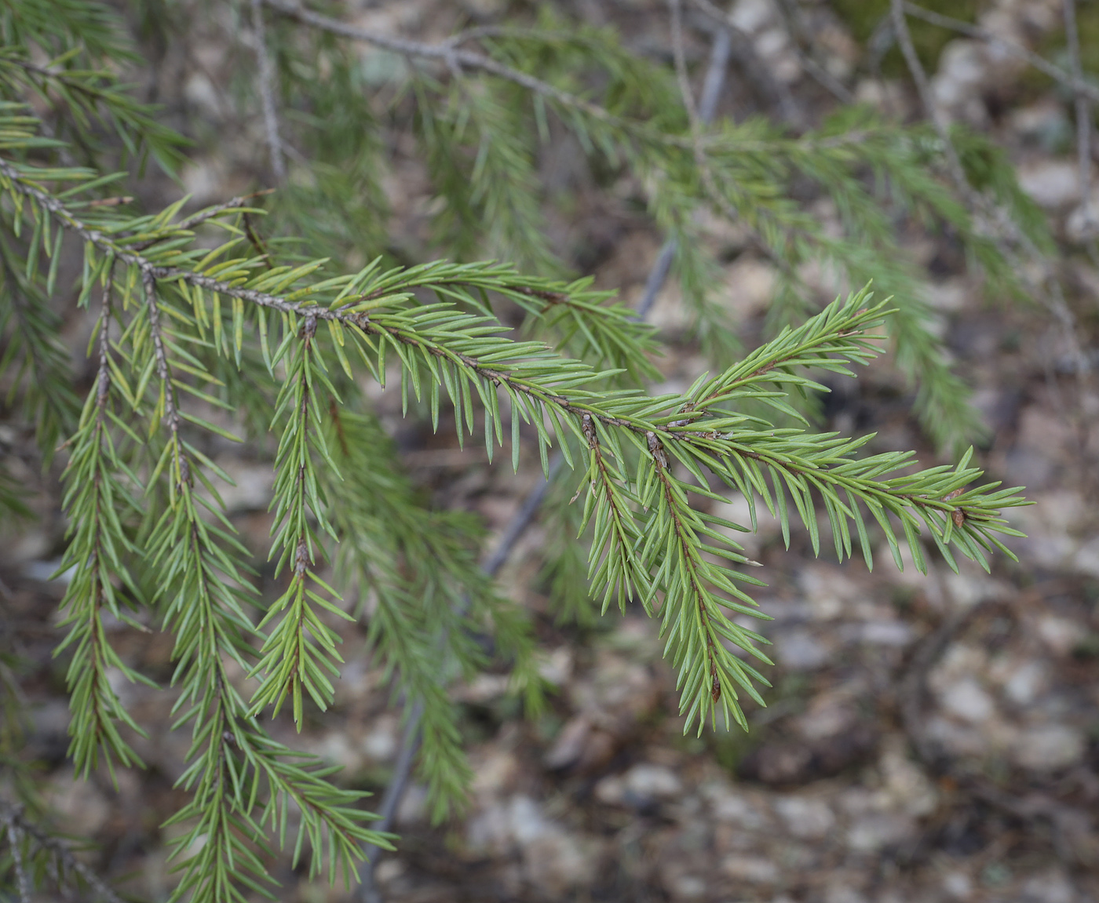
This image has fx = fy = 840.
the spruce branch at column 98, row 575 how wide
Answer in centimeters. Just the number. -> 2.0
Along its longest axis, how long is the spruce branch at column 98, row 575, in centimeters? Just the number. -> 14.0
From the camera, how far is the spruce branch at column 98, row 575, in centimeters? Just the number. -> 24.1
